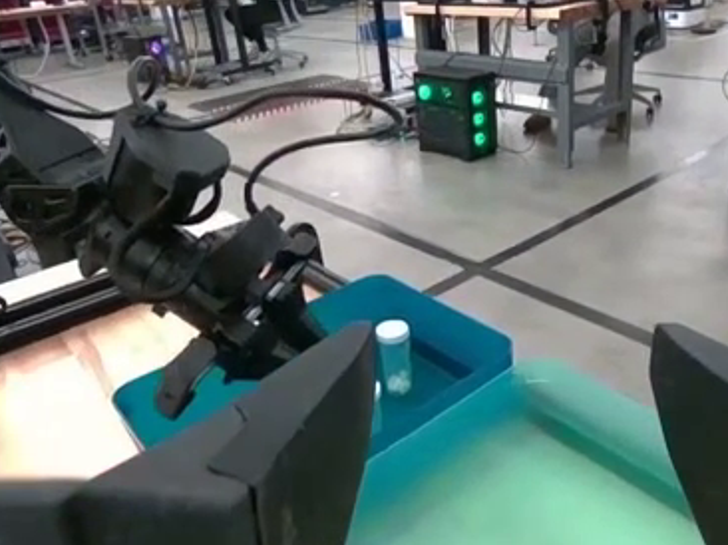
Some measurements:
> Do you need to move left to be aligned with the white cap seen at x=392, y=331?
Yes.
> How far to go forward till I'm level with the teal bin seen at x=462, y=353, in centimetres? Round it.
Still 38 centimetres.
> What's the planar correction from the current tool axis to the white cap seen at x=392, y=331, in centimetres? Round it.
You'd move 6 centimetres to the left and 19 centimetres down.
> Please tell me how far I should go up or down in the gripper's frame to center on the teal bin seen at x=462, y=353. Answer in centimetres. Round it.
The up/down move of the end effector in its own frame that lines it up with the teal bin seen at x=462, y=353 is 22 centimetres down.
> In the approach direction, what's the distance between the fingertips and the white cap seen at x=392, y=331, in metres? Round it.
Approximately 0.38 metres.
